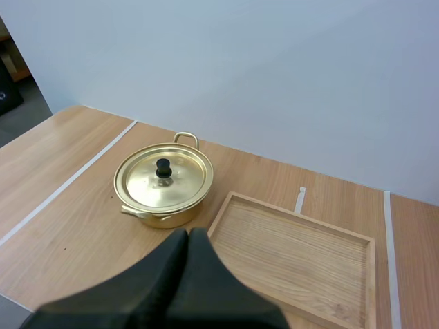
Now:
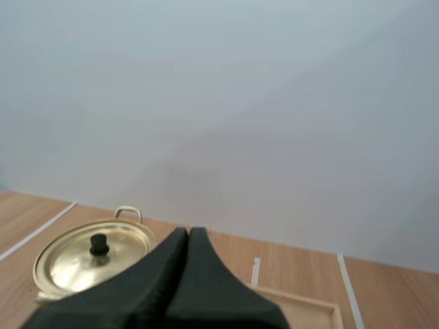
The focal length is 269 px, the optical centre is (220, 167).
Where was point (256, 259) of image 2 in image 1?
[301, 188]
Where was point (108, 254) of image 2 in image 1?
[171, 177]
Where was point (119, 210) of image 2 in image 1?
[178, 135]
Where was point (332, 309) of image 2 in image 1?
[368, 241]
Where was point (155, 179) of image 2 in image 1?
[210, 104]
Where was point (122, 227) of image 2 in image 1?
[182, 152]
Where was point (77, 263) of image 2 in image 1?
[147, 182]
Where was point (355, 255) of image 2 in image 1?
[402, 194]
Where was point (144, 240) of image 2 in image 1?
[201, 165]
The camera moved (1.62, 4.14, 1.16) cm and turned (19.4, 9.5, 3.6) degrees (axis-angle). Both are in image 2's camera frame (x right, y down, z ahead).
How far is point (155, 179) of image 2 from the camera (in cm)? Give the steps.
Same point in image 1: (210, 104)
Lens distortion: small
With the camera's turn undone = (210, 104) rotated by (-19.4, -9.5, -3.6) degrees = (164, 198)
Parallax in y = 198 − 179 = 19 px
Pixels from centre = 198 − 167 = 31 px
Depth = (focal length × move down − pixels from centre × move ahead) / parallax = (269 × 4.14 − 31 × 1.16) / 19 = (1113.66 − 35.96) / 19 = 1077.7 / 19 = 56.7 cm
